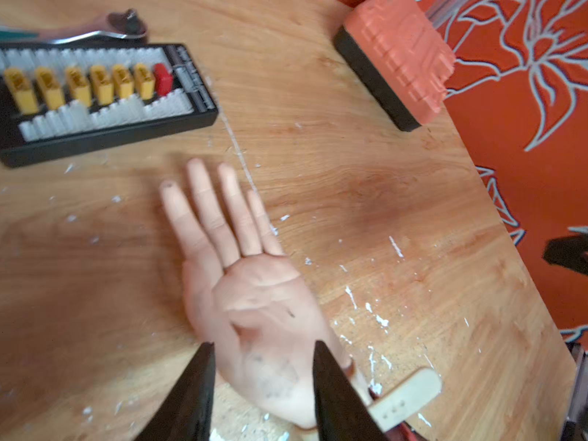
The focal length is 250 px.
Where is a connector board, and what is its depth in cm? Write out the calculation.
Position in the image: (101, 101)
Opposite edges: (82, 45), (83, 152)
Size in pixels = √((83 - 82)² + (152 - 45)²) = 107 px
Actual size ≈ 7.3 cm
Depth = focal length · actual size / size in pixels = 250 · 7.3 / 107 = 17.1 cm
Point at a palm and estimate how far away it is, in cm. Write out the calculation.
Position in the image: (251, 305)
Opposite edges: (192, 326), (295, 268)
Size in pixels = √((295 - 192)² + (326 - 268)²) = 118 px
Actual size ≈ 7.9 cm
Depth = focal length · actual size / size in pixels = 250 · 7.9 / 118 = 16.7 cm
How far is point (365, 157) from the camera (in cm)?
33.1
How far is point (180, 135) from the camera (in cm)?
20.7
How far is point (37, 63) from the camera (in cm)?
15.4
